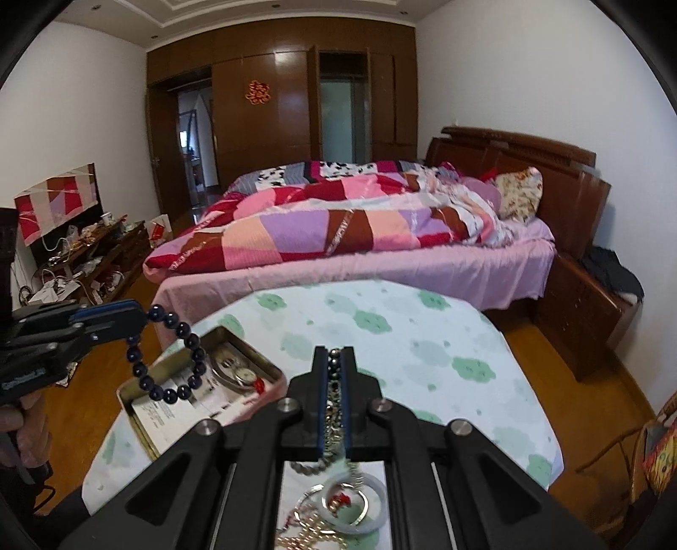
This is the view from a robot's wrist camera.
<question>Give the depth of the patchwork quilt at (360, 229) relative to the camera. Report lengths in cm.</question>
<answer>Close to 94.9 cm.</answer>
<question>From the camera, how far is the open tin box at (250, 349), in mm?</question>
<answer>About 334 mm from the camera.</answer>
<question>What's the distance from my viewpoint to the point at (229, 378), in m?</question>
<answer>It's about 0.330 m away.</answer>
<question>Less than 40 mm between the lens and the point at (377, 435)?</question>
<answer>No.</answer>
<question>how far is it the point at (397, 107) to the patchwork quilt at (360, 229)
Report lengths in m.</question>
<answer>Just about 2.781 m.</answer>
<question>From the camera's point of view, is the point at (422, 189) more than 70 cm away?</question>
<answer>Yes.</answer>
